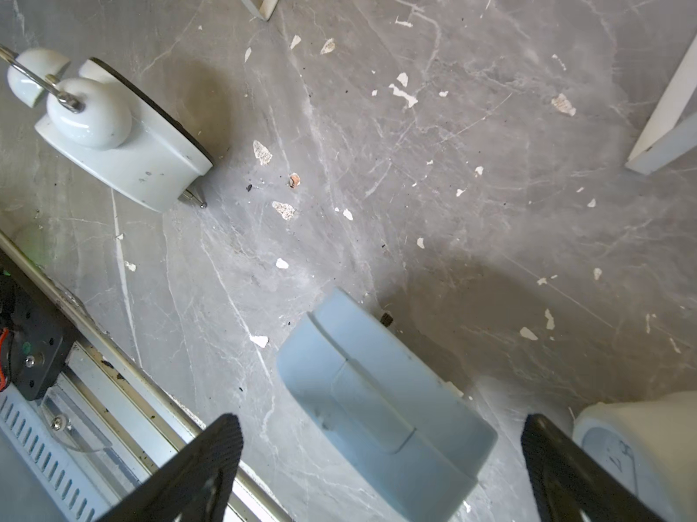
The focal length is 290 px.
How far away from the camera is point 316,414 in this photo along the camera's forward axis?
0.100 meters

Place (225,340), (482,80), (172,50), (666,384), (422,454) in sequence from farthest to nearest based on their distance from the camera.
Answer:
(172,50), (225,340), (482,80), (666,384), (422,454)

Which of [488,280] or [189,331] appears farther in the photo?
[189,331]

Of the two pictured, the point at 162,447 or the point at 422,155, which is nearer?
the point at 422,155

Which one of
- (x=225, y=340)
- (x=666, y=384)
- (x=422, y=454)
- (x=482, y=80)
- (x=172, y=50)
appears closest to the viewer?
(x=422, y=454)

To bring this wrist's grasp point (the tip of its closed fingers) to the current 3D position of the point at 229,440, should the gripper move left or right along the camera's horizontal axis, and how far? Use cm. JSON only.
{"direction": "left", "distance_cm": 4.6}

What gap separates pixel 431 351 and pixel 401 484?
0.097 metres

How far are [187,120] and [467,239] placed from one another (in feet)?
0.811

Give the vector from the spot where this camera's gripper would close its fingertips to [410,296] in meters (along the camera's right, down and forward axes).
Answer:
(0.031, -0.030, 0.091)

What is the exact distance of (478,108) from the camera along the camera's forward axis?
0.599ft

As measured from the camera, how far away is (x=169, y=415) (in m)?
0.238

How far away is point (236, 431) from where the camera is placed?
99 millimetres

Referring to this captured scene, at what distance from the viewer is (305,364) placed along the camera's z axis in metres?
0.105

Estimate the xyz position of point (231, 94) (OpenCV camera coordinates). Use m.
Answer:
(-0.094, -0.127, 0.251)

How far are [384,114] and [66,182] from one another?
31.1 centimetres

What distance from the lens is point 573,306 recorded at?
155 mm

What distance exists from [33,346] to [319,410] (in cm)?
31.8

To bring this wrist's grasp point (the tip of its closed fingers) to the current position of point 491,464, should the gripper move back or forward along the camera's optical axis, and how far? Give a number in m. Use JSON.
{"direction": "forward", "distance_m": 0.067}

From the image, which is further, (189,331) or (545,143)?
(189,331)

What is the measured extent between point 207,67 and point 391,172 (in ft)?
0.617

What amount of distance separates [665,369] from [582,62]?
0.551 ft

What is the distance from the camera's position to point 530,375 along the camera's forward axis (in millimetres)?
159

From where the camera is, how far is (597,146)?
0.518 feet

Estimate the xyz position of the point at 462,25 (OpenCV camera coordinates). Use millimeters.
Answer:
(77, -147, 191)

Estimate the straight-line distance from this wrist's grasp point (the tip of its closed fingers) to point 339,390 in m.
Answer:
0.017

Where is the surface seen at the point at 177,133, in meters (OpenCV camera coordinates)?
(-0.106, -0.074, 0.194)

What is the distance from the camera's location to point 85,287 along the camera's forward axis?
286mm
